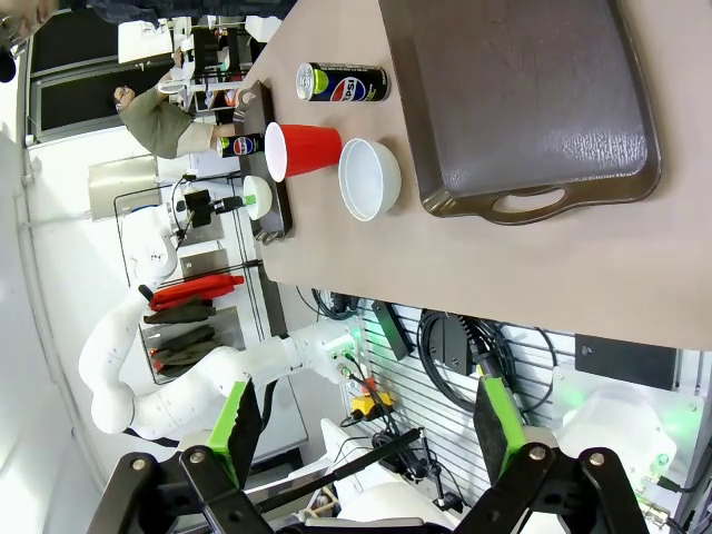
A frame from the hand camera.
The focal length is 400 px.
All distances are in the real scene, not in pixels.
measured distance point (196,82) to point (217,322):
8.1 feet
range to point (191,305):
12.6 feet
distance camera to point (352,198):
1.9 feet
viewer distance to point (290,406):
14.8 feet
straight-line distance point (191,305) to point (290,406):
5.4 feet
